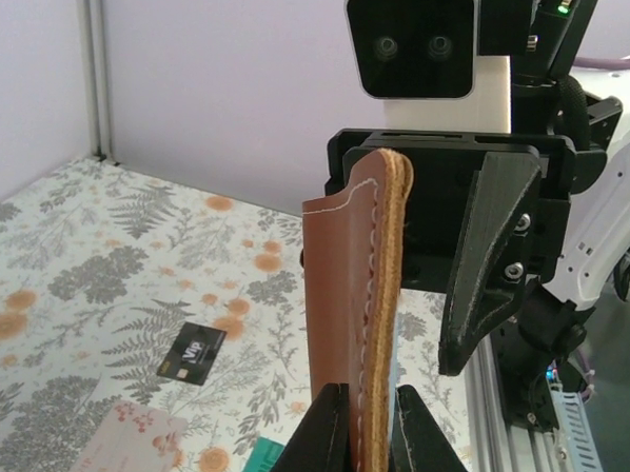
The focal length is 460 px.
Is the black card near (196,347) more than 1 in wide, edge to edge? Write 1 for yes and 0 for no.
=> 1
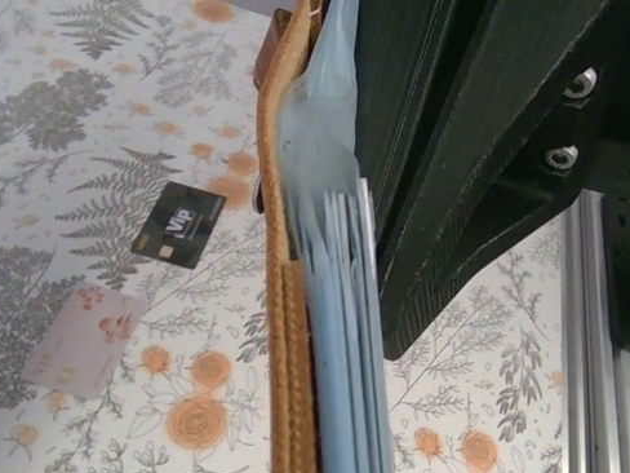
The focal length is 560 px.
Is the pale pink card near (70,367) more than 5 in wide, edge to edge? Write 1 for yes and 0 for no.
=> 0
